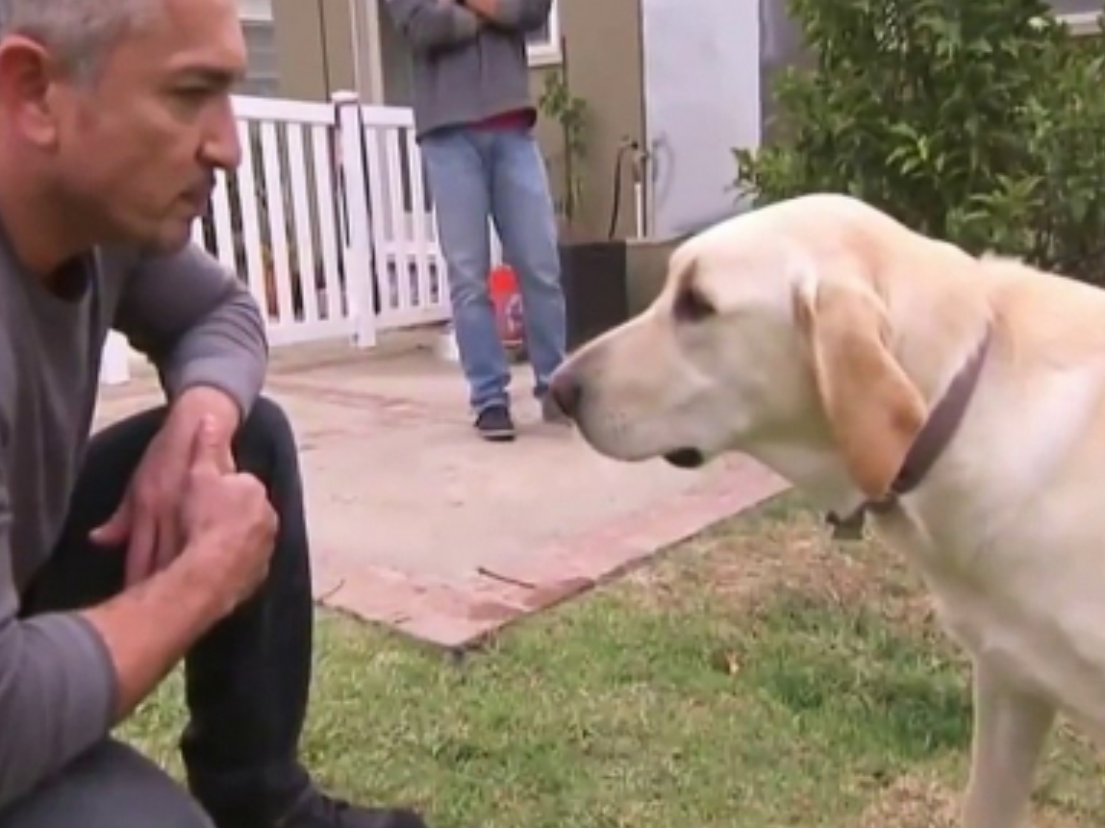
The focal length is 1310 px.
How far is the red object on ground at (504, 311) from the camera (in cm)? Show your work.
Opposite edges: (500, 263), (514, 346)
Real size ≈ 40.3 cm
Apparent size = √((514 - 500)² + (346 - 263)²) = 84 px
Depth = focal length · real size / apparent size = 1310 · 40.3 / 84 = 628.5 cm
